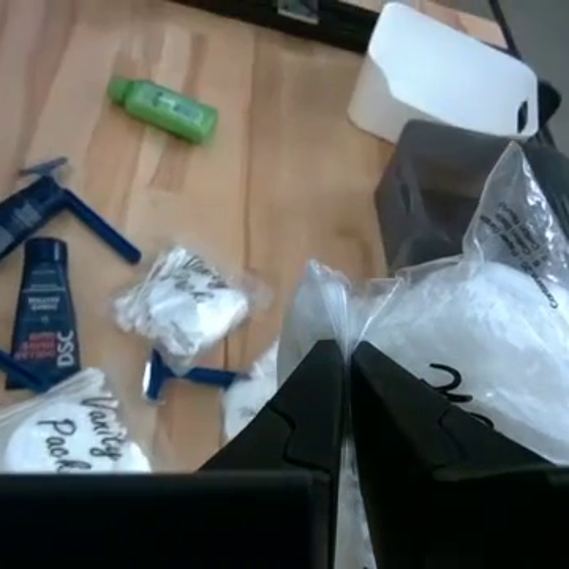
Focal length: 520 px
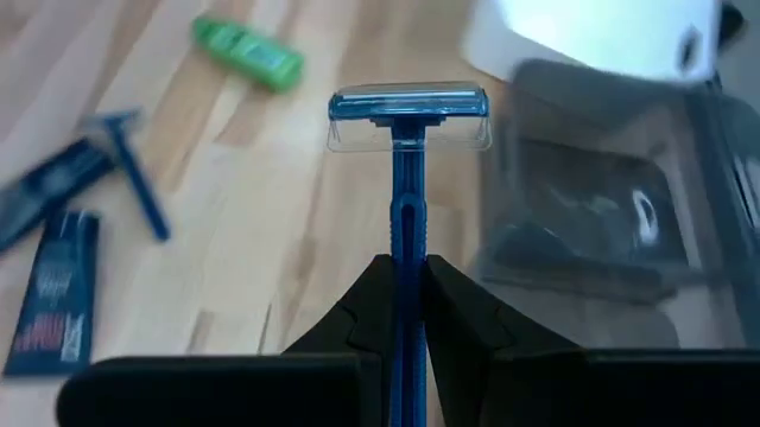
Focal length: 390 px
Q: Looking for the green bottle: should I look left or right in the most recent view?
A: left
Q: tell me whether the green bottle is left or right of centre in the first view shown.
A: left
